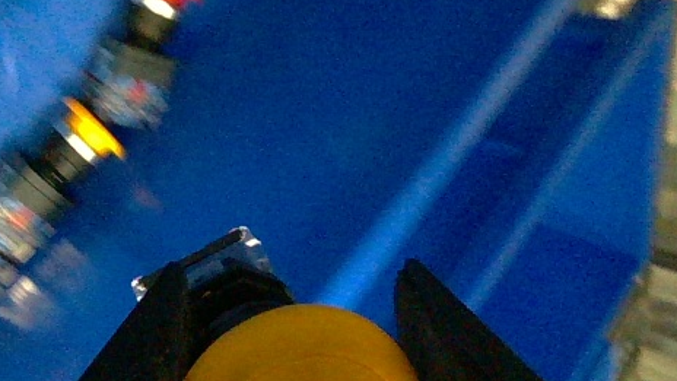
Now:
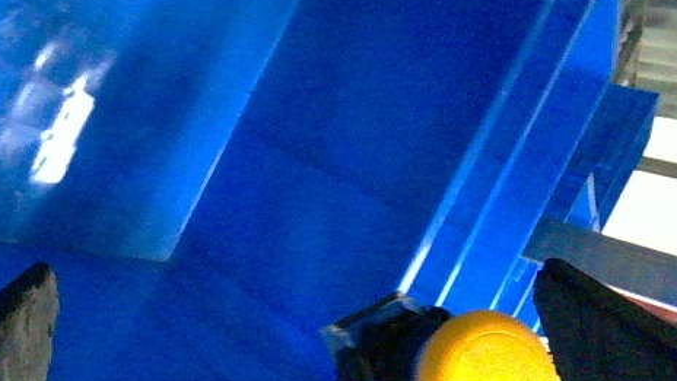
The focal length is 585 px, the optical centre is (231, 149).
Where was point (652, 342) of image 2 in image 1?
on the gripper
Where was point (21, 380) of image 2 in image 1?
on the gripper
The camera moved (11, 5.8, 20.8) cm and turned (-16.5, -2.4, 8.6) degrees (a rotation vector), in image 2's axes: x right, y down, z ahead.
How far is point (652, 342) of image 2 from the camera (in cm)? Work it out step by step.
Match in image 1: it moves with the camera, so can't triangulate
Depth by eye ~ 7.8 cm
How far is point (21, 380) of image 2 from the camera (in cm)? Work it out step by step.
Match in image 1: it moves with the camera, so can't triangulate
Depth by eye ~ 8.6 cm
